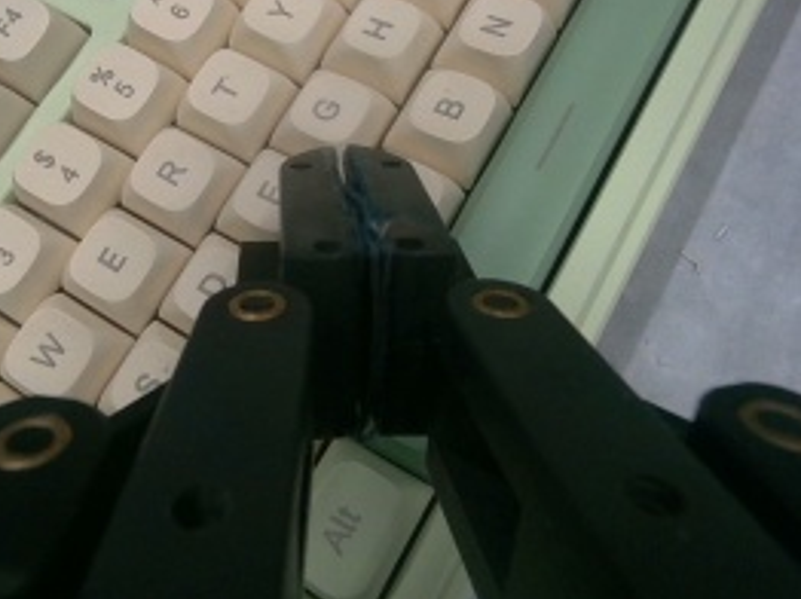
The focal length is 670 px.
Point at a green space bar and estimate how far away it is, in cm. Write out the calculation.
Position in the image: (524, 209)
Endpoints: (549, 63), (635, 109)
Size in pixels = √((635 - 549)² + (109 - 63)²) = 98 px
Actual size ≈ 1.7 cm
Depth = focal length × actual size / size in pixels = 670 × 1.7 / 98 = 11.6 cm
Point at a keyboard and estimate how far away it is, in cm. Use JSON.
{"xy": [493, 25], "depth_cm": 12.0}
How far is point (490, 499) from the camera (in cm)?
7.2
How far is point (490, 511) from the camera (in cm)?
7.1
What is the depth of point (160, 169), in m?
0.120
